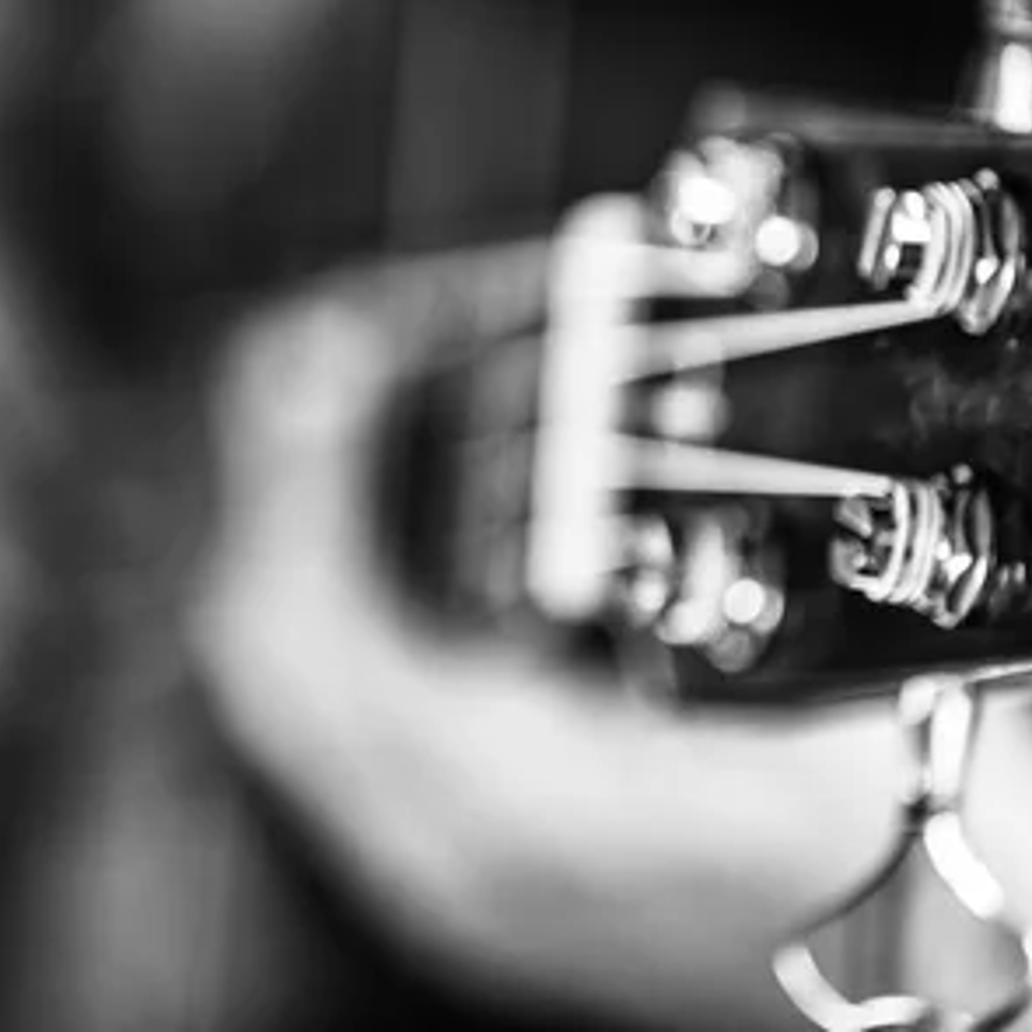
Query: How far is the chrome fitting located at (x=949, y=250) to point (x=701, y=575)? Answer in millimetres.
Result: 130
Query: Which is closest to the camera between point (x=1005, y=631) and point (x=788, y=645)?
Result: point (x=1005, y=631)
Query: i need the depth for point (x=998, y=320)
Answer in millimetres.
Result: 524
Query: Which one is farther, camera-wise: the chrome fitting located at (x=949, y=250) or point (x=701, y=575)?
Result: point (x=701, y=575)
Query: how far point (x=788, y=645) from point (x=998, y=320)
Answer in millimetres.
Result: 95
